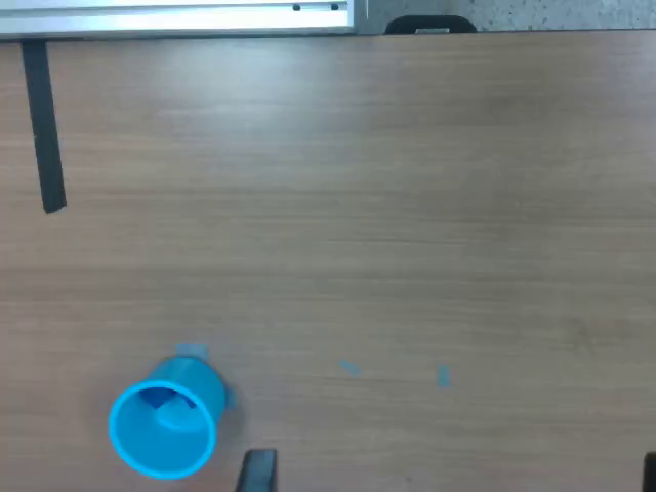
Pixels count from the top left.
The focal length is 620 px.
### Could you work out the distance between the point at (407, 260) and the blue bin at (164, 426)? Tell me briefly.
302mm

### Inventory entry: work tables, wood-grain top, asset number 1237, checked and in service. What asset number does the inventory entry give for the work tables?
The inventory entry gives asset number 1237.

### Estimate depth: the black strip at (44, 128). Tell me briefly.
Roughly 587mm from the viewpoint.

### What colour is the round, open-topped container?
Bright blue

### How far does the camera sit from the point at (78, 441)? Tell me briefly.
Maybe 670mm.

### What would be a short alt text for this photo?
Cup on a wood-grain tabletop

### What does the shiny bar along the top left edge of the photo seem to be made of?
Metal, probably aluminium

